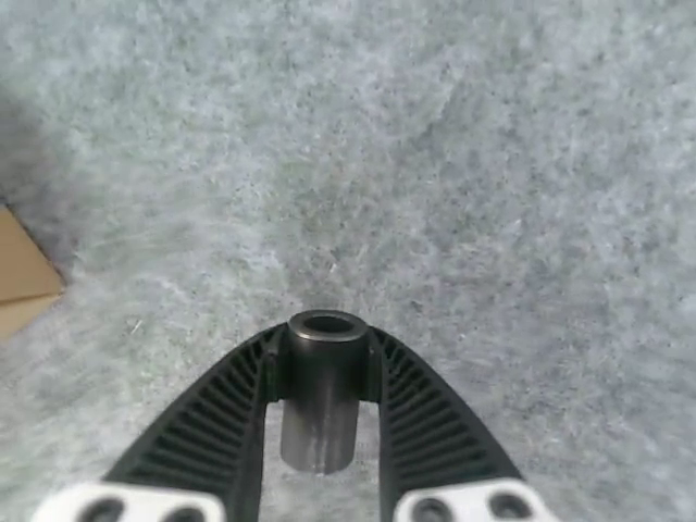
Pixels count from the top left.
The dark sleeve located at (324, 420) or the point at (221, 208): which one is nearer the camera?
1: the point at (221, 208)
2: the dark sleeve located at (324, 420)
2
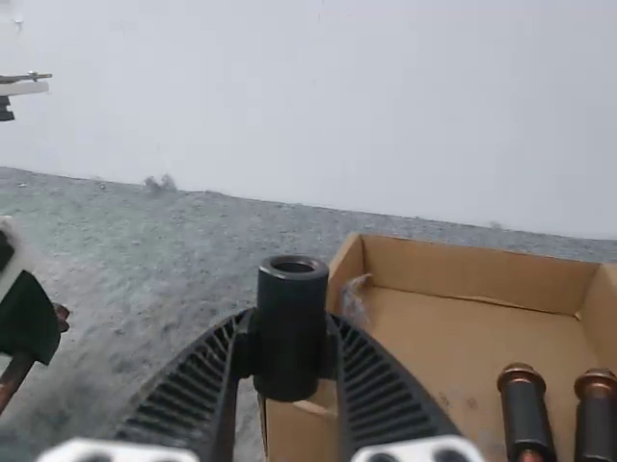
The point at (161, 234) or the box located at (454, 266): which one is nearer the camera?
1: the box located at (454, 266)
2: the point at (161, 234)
1
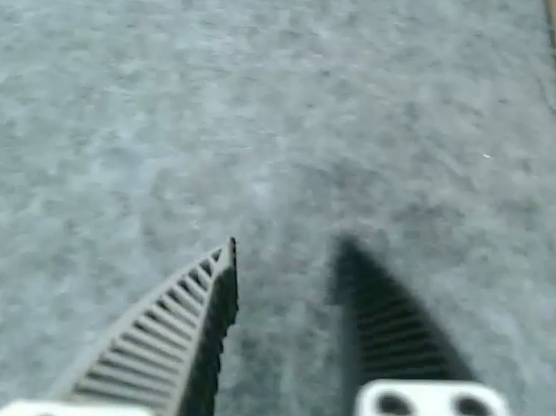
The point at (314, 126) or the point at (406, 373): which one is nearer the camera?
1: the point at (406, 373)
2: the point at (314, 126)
1
